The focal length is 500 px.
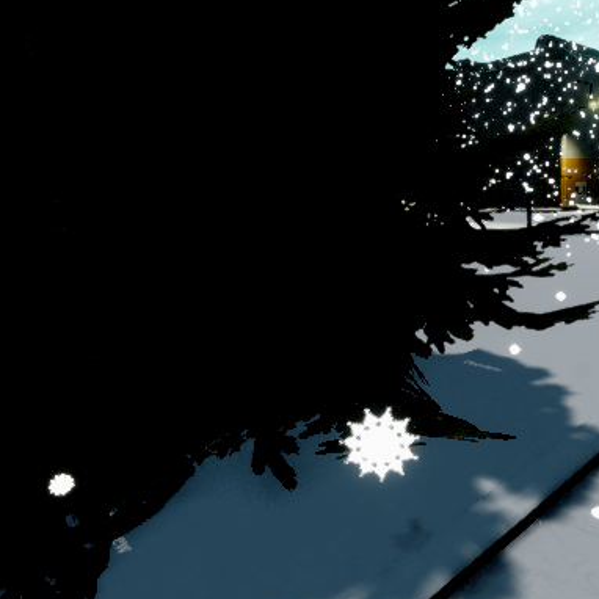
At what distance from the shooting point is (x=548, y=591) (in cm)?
326

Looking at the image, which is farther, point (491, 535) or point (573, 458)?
point (573, 458)

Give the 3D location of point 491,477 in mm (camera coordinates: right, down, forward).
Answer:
(1762, 1616, 4385)

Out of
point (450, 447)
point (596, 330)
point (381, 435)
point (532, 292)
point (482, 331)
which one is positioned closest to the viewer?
point (381, 435)

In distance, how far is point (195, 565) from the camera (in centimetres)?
386

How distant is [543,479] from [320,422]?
6.77ft

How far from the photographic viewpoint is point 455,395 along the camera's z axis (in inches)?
245

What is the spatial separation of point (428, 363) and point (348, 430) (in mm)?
4773

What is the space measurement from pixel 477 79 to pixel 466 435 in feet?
195

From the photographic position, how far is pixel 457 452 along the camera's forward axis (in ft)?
16.0

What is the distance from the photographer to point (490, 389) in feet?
20.6

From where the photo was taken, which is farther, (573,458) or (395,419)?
(573,458)

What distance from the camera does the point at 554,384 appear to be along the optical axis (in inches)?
244

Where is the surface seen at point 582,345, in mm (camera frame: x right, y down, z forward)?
(4568, 748, 7532)

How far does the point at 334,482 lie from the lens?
465cm

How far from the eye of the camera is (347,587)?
3.42 meters

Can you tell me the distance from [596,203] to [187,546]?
61605 millimetres

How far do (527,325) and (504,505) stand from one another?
1493mm

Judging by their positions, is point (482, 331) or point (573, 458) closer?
point (573, 458)

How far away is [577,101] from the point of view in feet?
159

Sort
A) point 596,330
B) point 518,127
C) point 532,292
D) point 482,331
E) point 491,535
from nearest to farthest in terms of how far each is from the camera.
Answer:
point 491,535, point 596,330, point 482,331, point 532,292, point 518,127

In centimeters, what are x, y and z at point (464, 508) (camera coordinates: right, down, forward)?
(138, 172, 400)

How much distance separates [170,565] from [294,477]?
52.1 inches
